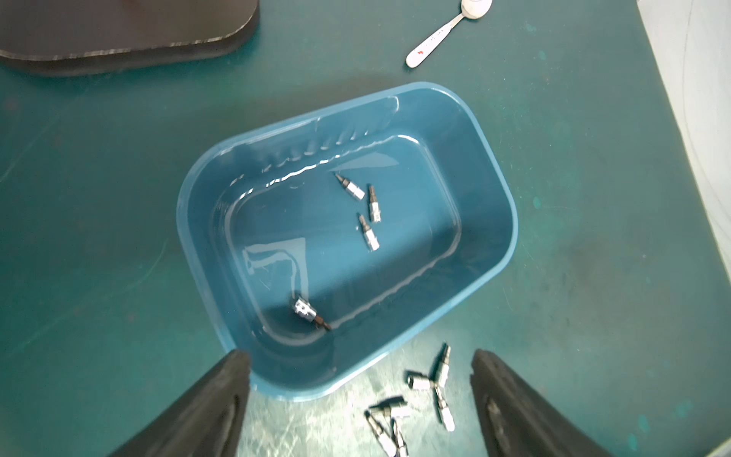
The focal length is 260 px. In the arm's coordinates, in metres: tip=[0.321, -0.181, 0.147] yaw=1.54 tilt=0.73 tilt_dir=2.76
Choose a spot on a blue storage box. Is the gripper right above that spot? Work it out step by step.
Blue storage box: at (270, 232)
Where the gripper would land: (316, 319)
Error right in the picture ≈ -0.041 m
Error up in the picture ≈ 0.068 m
Picture right, in the arm's axes = (cos(yaw), sin(yaw)) = (cos(1.54), sin(1.54)) = (0.031, 1.000)
Picture up, in the arm's axes = (-sin(yaw), cos(yaw)) = (-1.000, 0.031)
Move = error right * picture right + error up * picture up = -0.041 * (0.031, 1.000) + 0.068 * (-1.000, 0.031) = (-0.069, -0.039) m
Target = tip + move = (0.321, -0.181) + (-0.069, -0.039) = (0.252, -0.220) m
Length of the move = sqrt((-0.069)^2 + (-0.039)^2) = 0.079 m
Lined up (within 0.02 m)? 0.079 >= 0.02, so no
